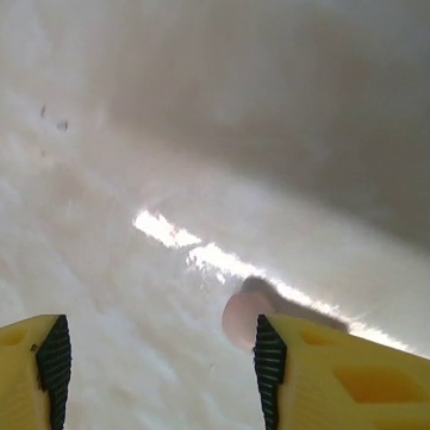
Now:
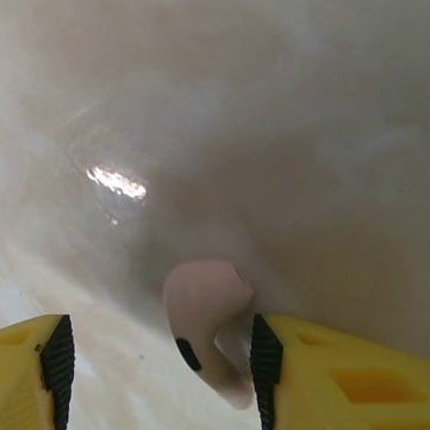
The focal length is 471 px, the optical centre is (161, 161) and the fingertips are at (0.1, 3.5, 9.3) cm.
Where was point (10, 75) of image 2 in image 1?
[121, 166]
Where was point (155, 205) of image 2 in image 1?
[222, 254]
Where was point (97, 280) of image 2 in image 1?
[179, 308]
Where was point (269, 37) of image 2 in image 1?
[297, 149]
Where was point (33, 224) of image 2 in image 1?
[135, 267]
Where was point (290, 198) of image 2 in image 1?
[315, 249]
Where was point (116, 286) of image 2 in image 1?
[193, 312]
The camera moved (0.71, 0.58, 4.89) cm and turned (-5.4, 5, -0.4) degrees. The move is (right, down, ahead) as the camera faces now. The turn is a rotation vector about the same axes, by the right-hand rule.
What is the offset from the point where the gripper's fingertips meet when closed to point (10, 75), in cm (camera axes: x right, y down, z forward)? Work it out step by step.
Same point in image 1: (121, 166)
Lens distortion: small
Corrected for the turn = (121, 166) rotated by (5.4, -5, 0.4) degrees = (79, 121)
Shift in x = 79 − 10 = 69 px
Pixels from centre = 79 − 161 = -82 px
Depth = (focal length × move right − pixels from centre × move ahead) ÷ shift = (471 × 0.71 − (-82) × 4.89) ÷ 69 = (334.41 − (-400.98)) ÷ 69 = 735.39 ÷ 69 = 10.7 cm
Right of the camera = (x − centre x) × depth ÷ focal length = (10 − 161) × 10.7 ÷ 471 = -3.4 cm
Down from the camera = (y − centre y) × depth ÷ focal length = (75 − 161) × 10.7 ÷ 471 = -2.0 cm
Offset = (right, down, depth) − fingertips = (-3.4, -2.0, 10.7) − (0.1, 3.5, 9.3) = (-3.5, -5.5, 1.4) cm
Would the fingertips close on that exact spot? no
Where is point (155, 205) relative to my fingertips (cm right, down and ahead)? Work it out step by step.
Same point in image 1: (222, 254)
Lens distortion: small
Corrected for the turn = (222, 254) rotated by (5.4, -5, 0.4) degrees = (180, 208)
Shift in x = 180 − 155 = 25 px
Pixels from centre = 180 − 161 = 19 px
Depth = (focal length × move right − pixels from centre × move ahead) ÷ shift = (471 × 0.71 − 19 × 4.89) ÷ 25 = (334.41 − 92.91) ÷ 25 = 241.5 ÷ 25 = 9.7 cm
Right of the camera = (x − centre x) × depth ÷ focal length = (155 − 161) × 9.7 ÷ 471 = -0.1 cm
Down from the camera = (y − centre y) × depth ÷ focal length = (205 − 161) × 9.7 ÷ 471 = 0.9 cm
Offset = (right, down, depth) − fingertips = (-0.1, 0.9, 9.7) − (0.1, 3.5, 9.3) = (-0.2, -2.6, 0.4) cm
Would the fingertips close on that exact spot? no
